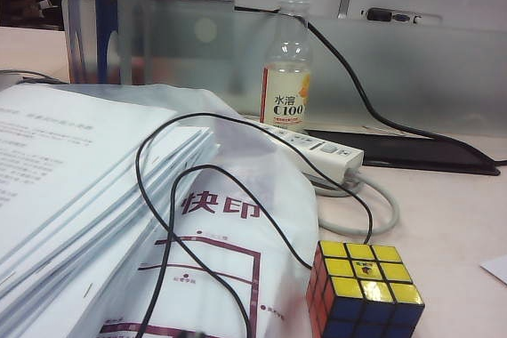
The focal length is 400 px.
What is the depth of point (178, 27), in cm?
61.8
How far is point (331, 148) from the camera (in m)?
0.48
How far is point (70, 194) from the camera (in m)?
0.29
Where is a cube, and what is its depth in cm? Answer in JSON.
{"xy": [364, 302], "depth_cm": 24.9}
